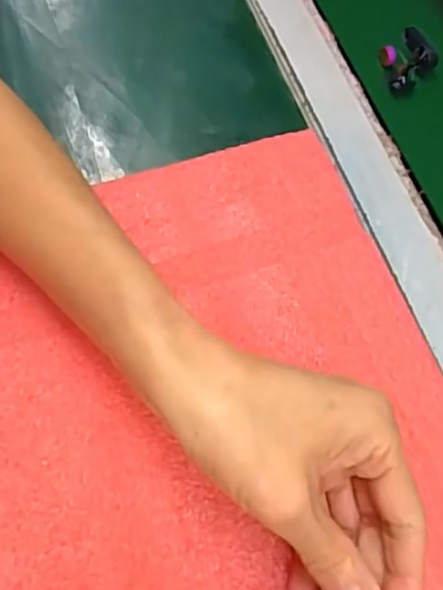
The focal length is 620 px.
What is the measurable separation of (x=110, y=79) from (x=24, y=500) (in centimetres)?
22.3

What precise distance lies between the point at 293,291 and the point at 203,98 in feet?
0.433

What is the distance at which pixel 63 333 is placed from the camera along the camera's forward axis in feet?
0.926

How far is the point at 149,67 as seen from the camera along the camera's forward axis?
358 mm

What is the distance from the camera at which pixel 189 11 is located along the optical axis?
37.0cm

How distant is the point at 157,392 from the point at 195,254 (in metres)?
0.101

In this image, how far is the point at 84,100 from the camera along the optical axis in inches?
13.32

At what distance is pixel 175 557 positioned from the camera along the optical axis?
0.827 ft

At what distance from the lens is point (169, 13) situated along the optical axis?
37.1 centimetres

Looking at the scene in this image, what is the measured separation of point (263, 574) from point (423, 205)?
196mm

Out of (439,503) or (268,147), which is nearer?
(439,503)

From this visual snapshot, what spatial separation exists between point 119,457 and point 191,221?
0.374 ft

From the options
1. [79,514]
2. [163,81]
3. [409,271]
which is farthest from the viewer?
[163,81]

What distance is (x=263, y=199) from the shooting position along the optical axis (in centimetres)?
31.1

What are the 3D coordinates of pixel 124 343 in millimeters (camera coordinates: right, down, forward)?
(-34, 17, 223)

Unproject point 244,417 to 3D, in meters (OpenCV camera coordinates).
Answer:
(0.008, 0.039, 0.207)

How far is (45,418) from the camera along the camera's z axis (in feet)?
0.875

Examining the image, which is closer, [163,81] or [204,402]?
[204,402]

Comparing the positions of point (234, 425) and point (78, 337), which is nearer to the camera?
point (234, 425)

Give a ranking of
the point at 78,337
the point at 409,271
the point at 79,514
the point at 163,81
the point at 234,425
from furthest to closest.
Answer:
the point at 163,81, the point at 409,271, the point at 78,337, the point at 79,514, the point at 234,425

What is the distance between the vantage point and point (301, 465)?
0.675 feet

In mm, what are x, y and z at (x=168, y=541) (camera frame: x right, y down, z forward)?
(-20, 94, 254)

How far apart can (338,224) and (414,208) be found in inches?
1.94
